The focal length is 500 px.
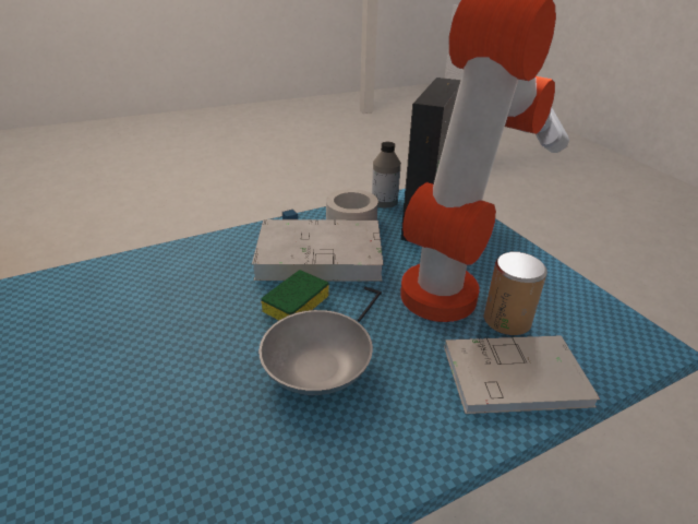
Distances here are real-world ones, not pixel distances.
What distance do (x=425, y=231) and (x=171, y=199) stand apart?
2.072 m

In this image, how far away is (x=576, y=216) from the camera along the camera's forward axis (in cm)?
243.2

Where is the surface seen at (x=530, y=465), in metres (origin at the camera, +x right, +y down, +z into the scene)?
(0.478, 0.536, 1.307)

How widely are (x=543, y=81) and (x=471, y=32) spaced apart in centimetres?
29.8

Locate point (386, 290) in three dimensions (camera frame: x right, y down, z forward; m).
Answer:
(0.065, 0.050, 0.854)

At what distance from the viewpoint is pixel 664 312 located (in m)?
1.835

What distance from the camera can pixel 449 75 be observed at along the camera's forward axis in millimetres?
2580

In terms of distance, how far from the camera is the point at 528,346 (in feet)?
2.369

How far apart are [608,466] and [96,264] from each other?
132.4 centimetres

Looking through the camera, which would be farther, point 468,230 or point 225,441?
point 468,230

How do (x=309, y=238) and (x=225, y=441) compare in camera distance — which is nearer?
(x=225, y=441)

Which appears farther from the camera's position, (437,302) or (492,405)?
(437,302)

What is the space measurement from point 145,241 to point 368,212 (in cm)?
151.1

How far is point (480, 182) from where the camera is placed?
0.702m

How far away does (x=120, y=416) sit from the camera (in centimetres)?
63.1

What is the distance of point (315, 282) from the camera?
822mm

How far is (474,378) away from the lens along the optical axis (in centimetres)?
67.0
